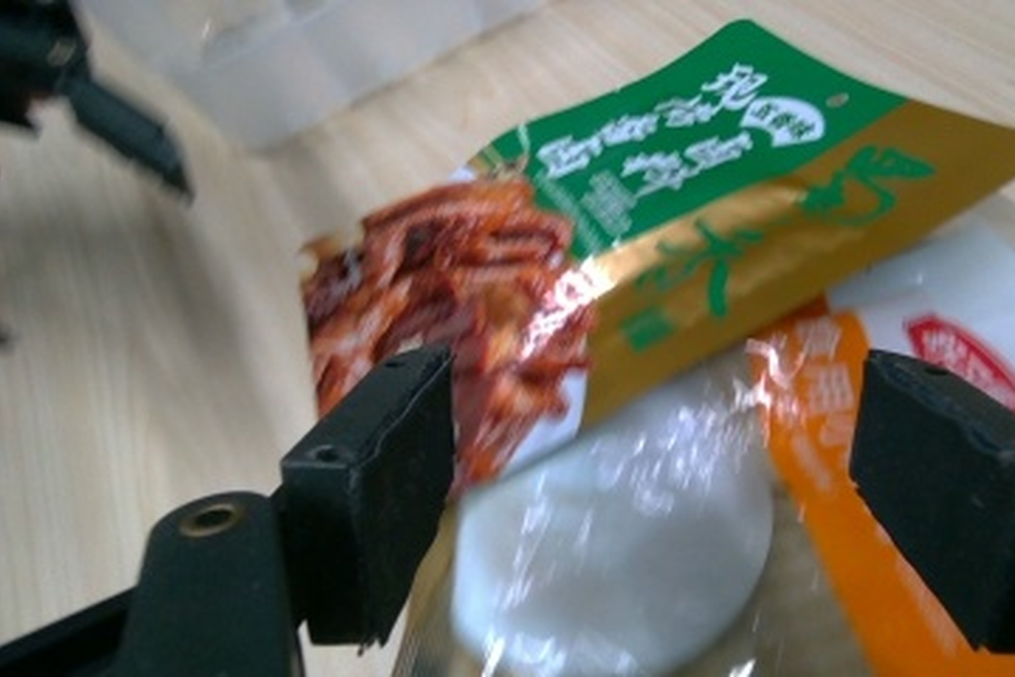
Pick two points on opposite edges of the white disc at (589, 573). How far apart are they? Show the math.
Physical size: about 8.5 cm
Endpoints: (465, 646), (772, 466)
Size in pixels = sqrt((772 - 465)^2 + (646 - 466)^2) = 356 px
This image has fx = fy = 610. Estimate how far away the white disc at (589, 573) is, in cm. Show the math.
Depth = focal length * physical size / size in pixels = 610 * 8.5 / 356 = 14.6 cm
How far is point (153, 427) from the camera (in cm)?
22.8
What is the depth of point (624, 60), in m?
0.29
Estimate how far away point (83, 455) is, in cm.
22.6
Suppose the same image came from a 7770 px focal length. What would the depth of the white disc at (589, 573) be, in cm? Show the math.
Depth = focal length * physical size / size in pixels = 7770 * 8.5 / 356 = 185.5 cm
